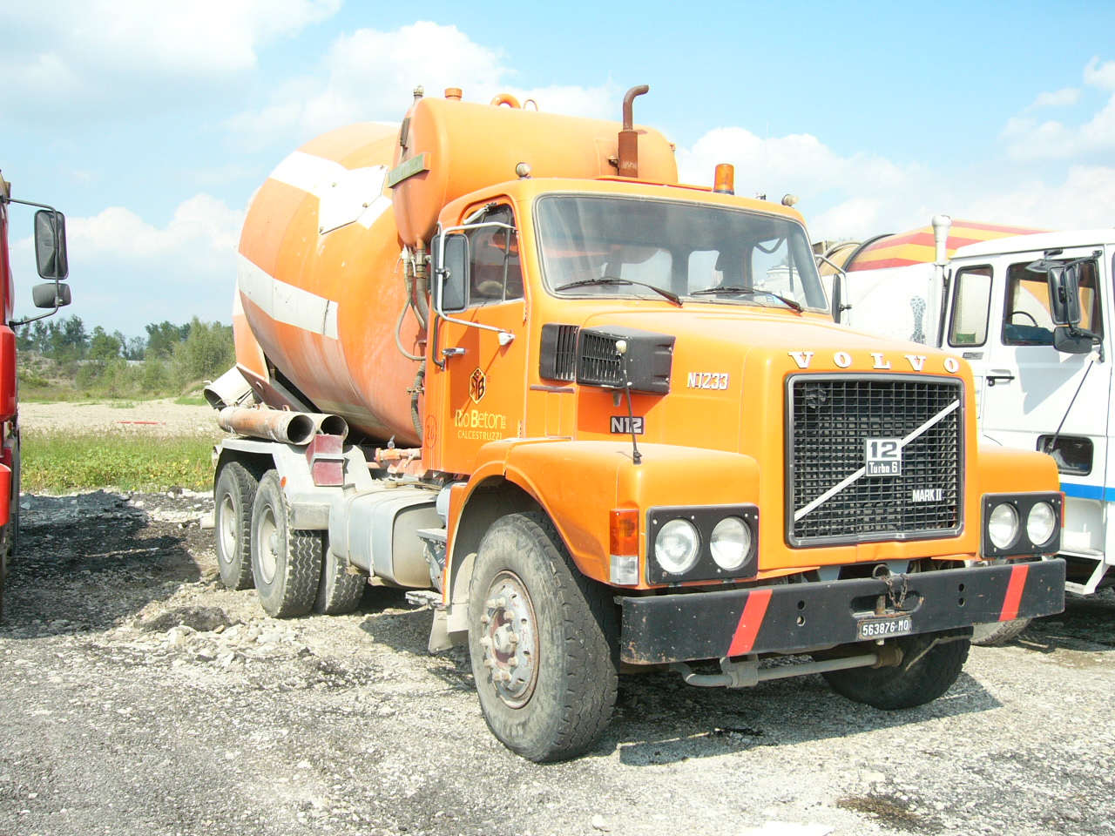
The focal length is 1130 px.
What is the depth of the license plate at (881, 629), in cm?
456.7
